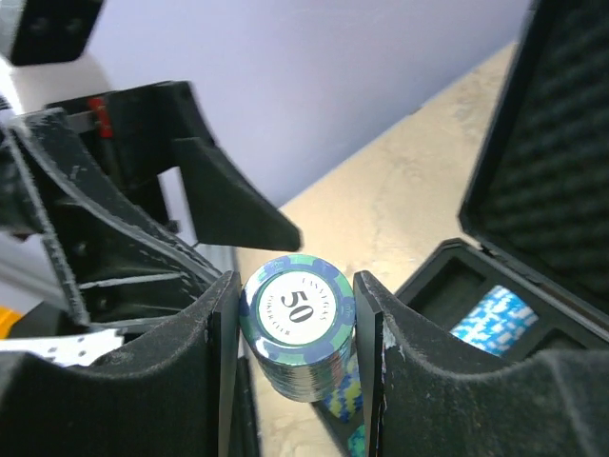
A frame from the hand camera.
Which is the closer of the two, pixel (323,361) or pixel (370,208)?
pixel (323,361)
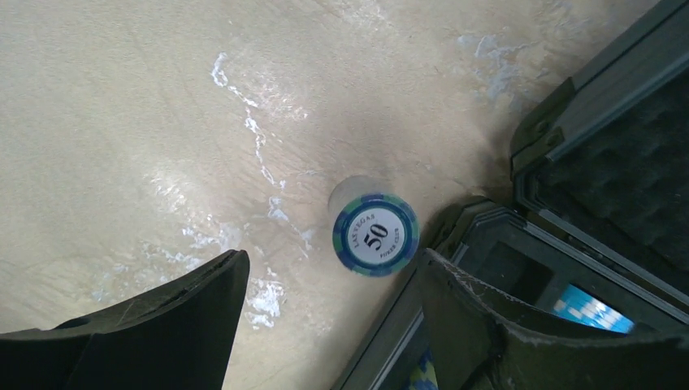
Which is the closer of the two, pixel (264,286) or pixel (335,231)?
pixel (335,231)
